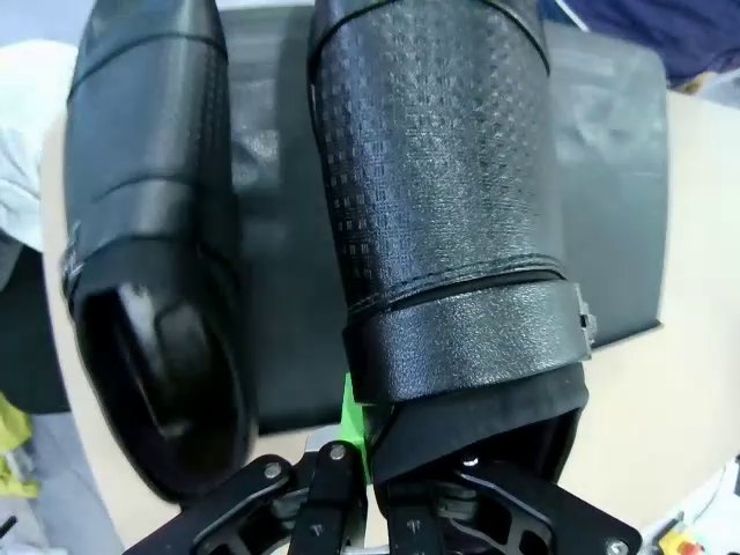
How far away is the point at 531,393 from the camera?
0.090m

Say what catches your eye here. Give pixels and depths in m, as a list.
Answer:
- textured shoe [445, 231]: 0.098 m
- platform [279, 231]: 0.226 m

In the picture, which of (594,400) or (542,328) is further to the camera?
(594,400)

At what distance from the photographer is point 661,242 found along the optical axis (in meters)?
0.309

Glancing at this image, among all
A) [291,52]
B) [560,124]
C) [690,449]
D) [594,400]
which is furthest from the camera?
[690,449]

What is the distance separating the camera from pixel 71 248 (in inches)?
5.23

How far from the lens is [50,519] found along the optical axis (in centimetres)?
100.3

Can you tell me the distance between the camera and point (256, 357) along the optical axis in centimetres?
24.0

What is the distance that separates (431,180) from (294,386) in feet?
0.605

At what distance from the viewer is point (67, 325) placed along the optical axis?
0.904 ft

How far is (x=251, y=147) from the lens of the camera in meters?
0.210

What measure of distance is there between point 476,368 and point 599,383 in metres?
0.380

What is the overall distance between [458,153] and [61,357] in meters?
0.339

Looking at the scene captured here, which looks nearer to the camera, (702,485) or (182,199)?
(182,199)

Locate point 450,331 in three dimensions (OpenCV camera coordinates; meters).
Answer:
(0.018, 0.010, 0.092)

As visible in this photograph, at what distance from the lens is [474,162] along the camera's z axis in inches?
3.89

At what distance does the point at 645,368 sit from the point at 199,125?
491mm

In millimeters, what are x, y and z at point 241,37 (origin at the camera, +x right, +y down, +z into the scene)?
(-69, -131, 189)
